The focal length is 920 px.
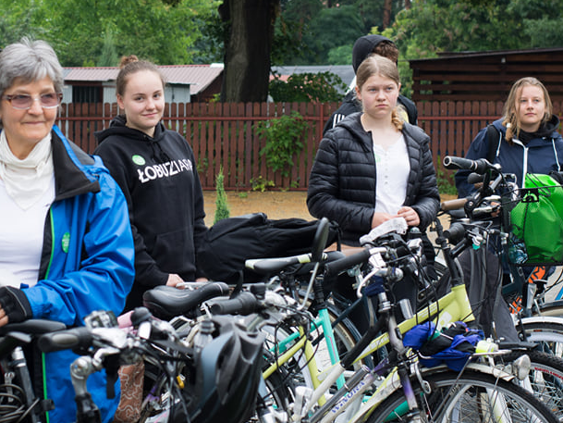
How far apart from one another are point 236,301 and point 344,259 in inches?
29.7

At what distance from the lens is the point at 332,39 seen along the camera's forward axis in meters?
72.1

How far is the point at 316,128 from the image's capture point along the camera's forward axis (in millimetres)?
18786

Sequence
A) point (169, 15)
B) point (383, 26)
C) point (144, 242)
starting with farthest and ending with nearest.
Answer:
1. point (383, 26)
2. point (169, 15)
3. point (144, 242)

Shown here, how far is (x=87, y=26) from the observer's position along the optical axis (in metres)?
51.4

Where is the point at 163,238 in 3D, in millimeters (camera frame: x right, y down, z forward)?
(-495, 112, 3854)

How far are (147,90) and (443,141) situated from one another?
617 inches

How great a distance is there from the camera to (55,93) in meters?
2.88

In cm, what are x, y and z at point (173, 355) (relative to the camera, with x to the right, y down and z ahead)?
(-26, 35, 222)

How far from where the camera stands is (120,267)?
283cm

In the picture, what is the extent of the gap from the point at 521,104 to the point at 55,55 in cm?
302

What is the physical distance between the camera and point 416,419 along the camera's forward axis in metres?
3.07

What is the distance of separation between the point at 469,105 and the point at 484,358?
53.2 feet

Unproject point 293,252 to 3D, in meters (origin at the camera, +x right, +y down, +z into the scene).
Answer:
(0.05, 0.17, 3.82)

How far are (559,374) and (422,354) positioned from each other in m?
0.63

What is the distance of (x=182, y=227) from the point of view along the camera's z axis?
3922 mm

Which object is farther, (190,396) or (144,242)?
(144,242)

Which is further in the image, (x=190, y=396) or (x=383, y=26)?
(x=383, y=26)

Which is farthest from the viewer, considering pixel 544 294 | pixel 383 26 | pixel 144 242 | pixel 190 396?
pixel 383 26

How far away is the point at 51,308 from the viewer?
2665 millimetres

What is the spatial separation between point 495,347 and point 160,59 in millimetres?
50265

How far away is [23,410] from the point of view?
2.65 meters

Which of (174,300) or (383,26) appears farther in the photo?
(383,26)
